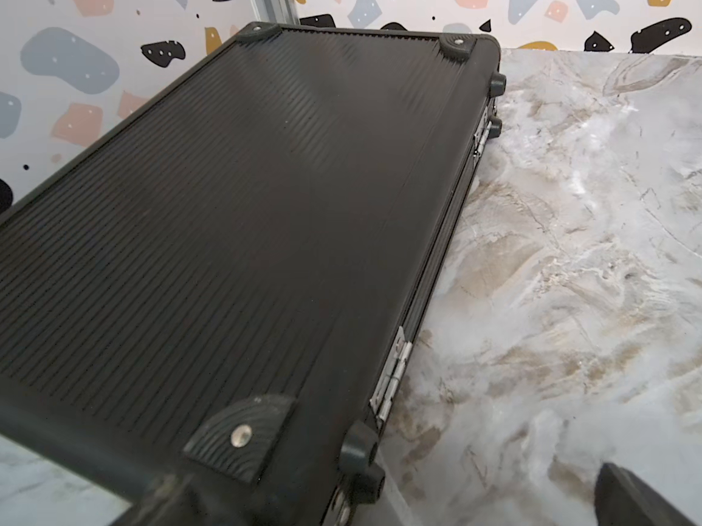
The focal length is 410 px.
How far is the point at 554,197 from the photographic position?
0.806 ft

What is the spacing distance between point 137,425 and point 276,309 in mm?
54

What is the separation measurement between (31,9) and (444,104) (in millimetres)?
253

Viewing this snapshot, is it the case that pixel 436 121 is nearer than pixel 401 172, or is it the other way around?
pixel 401 172

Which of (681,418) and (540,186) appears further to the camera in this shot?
(540,186)

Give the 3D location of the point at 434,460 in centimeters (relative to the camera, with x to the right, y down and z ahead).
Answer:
(3.6, 7.7, 16.8)

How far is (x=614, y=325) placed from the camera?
7.34 inches

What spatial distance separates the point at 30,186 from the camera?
28.3 cm

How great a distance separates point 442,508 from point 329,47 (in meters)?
0.269

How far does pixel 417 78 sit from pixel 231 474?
217 millimetres

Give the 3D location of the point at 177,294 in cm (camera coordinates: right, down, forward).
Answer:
(-6.6, 1.2, 17.0)

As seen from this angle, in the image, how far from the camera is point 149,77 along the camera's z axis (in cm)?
34.6

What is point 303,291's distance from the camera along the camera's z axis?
16.1cm

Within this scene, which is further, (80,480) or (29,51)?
(29,51)

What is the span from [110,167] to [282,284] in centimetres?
13.2

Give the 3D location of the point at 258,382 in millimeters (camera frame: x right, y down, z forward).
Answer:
(-29, 37, 139)

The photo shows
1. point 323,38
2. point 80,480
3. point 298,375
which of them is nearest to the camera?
point 298,375

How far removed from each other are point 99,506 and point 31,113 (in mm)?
223

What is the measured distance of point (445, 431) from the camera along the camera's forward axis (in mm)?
174

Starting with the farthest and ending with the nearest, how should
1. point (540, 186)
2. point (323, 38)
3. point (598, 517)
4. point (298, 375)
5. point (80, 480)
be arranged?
point (323, 38) → point (540, 186) → point (80, 480) → point (298, 375) → point (598, 517)

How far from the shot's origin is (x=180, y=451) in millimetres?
129

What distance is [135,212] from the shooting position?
20.5cm

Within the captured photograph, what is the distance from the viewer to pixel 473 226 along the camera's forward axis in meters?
0.244
